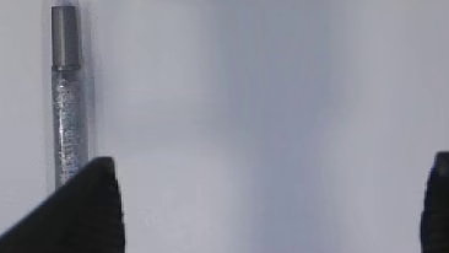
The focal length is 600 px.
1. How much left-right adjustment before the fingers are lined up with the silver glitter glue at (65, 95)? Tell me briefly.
Looks like 100 mm to the left.
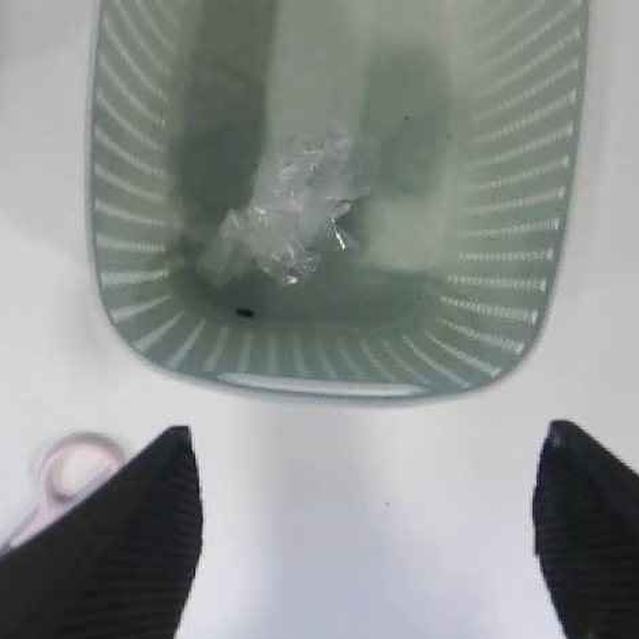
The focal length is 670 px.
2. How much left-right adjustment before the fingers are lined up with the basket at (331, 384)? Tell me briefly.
Looks like 11 mm to the left.
